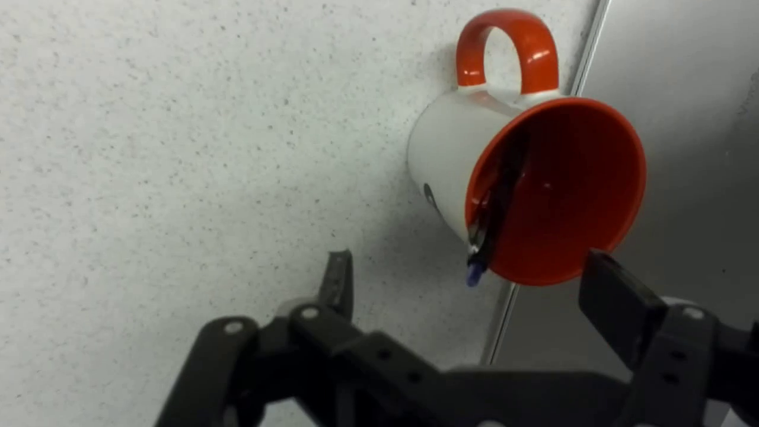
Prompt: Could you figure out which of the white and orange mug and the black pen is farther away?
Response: Ranking the white and orange mug and the black pen by depth, the farther comes out as the white and orange mug.

